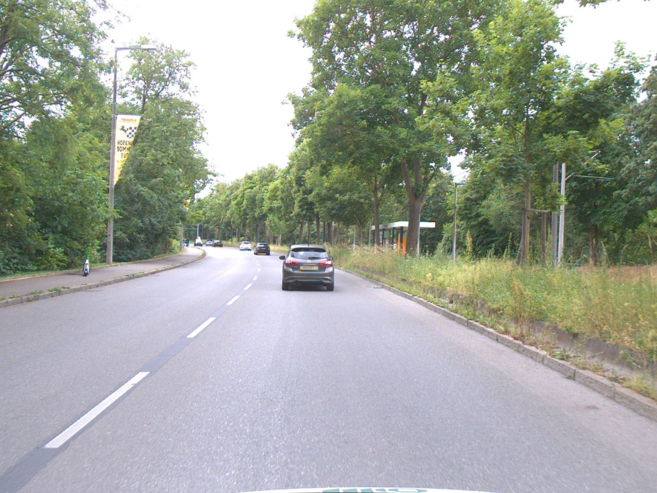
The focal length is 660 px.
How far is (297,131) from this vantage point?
2969 cm

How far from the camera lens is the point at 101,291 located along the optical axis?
814 inches

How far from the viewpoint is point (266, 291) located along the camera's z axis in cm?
2155

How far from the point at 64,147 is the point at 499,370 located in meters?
17.1

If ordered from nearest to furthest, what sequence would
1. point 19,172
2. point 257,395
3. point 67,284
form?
point 257,395
point 67,284
point 19,172

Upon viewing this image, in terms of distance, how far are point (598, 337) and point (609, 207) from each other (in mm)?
37530

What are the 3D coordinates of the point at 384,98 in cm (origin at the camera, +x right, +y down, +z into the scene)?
(245, -613, 2872)

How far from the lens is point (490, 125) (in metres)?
14.5

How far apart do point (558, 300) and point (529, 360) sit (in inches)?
64.9

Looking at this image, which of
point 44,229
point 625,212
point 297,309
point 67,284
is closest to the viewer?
point 297,309

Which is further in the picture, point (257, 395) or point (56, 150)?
point (56, 150)

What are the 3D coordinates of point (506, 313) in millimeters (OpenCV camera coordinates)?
(3231, 1160, 12005)

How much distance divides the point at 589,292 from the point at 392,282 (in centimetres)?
1509

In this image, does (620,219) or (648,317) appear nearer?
(648,317)

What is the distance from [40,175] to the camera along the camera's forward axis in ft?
92.6

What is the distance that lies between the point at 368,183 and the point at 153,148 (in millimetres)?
14715

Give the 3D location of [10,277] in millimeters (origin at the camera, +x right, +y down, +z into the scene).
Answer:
(-10475, 976, 22040)

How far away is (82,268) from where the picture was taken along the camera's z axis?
29009 millimetres

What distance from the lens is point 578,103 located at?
1455 cm

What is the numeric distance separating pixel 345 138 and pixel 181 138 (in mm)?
17439

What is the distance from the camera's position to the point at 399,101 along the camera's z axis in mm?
26426

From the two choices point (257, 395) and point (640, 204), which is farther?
point (640, 204)

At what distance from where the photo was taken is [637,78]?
14.6 meters
